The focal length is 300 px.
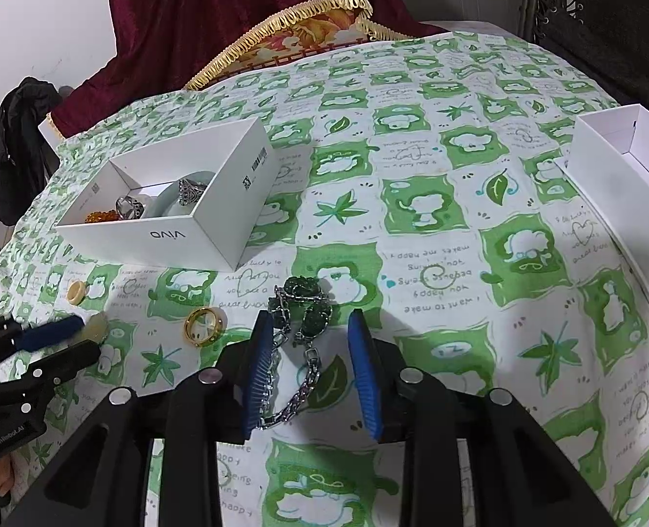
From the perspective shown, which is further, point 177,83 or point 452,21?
point 452,21

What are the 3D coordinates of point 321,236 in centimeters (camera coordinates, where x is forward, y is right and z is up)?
(16.0, -0.1, 1.4)

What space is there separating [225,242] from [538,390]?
16.3cm

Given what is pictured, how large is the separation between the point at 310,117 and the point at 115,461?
0.265 metres

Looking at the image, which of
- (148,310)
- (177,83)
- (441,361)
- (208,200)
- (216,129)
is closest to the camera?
(441,361)

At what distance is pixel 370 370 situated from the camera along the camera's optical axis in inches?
3.28

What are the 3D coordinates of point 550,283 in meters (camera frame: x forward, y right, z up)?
(0.110, 0.104, -0.011)

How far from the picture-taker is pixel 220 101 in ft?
1.105

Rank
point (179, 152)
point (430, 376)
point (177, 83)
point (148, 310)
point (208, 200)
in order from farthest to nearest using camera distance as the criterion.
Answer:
point (177, 83), point (179, 152), point (148, 310), point (208, 200), point (430, 376)

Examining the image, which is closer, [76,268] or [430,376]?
[430,376]

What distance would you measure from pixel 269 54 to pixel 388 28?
194mm

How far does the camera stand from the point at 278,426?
0.107 m

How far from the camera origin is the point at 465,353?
0.349 ft

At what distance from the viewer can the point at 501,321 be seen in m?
0.109

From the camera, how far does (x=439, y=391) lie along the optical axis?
7.2 centimetres

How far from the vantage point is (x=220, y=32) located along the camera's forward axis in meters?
0.343

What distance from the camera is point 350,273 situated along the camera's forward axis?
0.143 meters

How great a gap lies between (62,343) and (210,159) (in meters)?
0.180

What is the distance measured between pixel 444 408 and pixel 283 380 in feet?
0.238

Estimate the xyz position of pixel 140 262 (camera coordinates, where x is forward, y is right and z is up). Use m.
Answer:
(0.180, -0.127, -0.001)

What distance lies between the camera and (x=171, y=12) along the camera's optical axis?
29.5 cm

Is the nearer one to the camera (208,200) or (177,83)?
(208,200)

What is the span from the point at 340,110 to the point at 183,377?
0.234 metres
